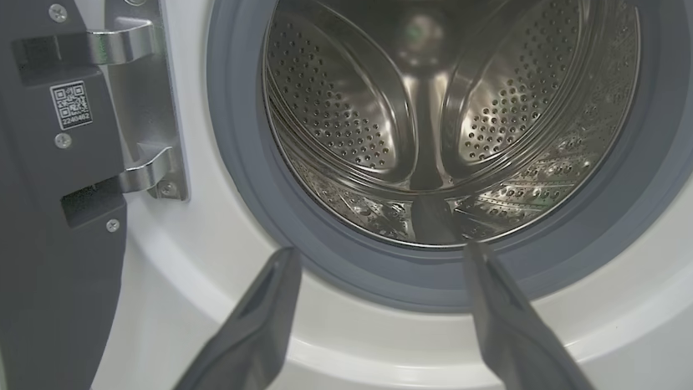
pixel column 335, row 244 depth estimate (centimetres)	31.9
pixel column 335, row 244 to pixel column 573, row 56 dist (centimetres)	43.1
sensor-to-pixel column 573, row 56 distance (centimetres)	51.7
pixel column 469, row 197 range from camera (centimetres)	61.4
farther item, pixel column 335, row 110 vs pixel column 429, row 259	pixel column 335, row 110
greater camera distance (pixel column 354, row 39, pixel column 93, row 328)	pixel column 354, row 39
